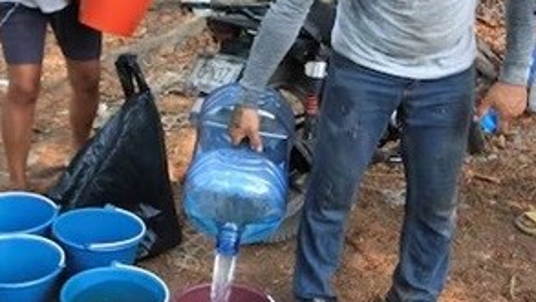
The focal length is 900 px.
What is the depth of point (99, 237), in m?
3.217
